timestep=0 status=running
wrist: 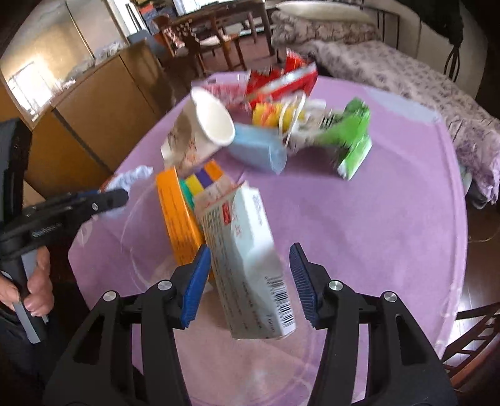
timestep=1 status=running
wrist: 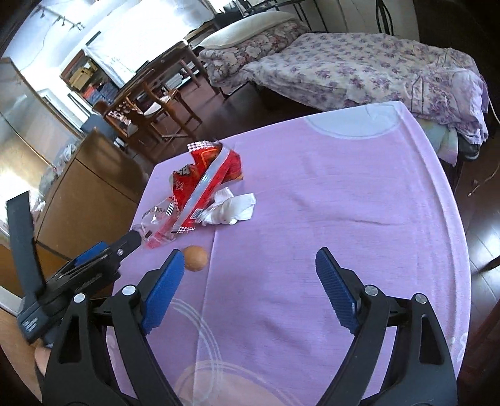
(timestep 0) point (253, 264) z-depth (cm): 11.5
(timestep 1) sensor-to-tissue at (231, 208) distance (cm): 18.4
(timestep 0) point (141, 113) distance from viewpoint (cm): 83.4
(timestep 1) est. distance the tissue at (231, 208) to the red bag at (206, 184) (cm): 3.6
